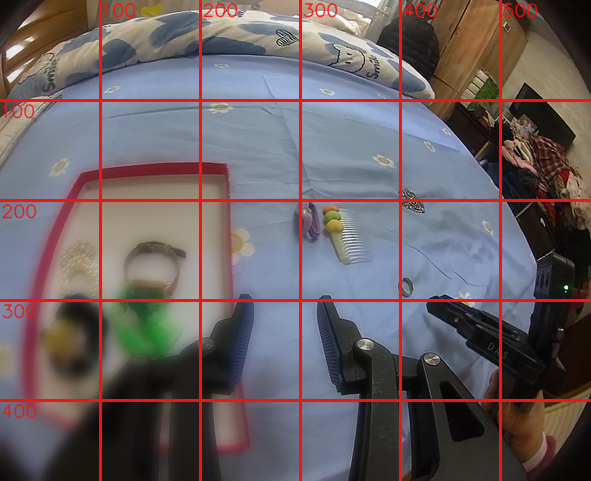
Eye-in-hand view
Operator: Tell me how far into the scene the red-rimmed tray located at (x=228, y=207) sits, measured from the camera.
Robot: Approximately 8.9 in.
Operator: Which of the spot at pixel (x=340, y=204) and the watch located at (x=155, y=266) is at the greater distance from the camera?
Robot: The spot at pixel (x=340, y=204).
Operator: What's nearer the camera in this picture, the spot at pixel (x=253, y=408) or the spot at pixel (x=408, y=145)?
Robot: The spot at pixel (x=253, y=408).
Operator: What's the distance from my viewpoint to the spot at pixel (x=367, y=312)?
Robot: Approximately 8.7 in.
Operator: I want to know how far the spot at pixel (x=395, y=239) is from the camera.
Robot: Approximately 11.4 in.
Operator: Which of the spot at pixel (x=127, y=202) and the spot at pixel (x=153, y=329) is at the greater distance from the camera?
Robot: The spot at pixel (x=127, y=202).
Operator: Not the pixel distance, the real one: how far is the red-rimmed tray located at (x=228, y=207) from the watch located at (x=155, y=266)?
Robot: Approximately 3.7 in.
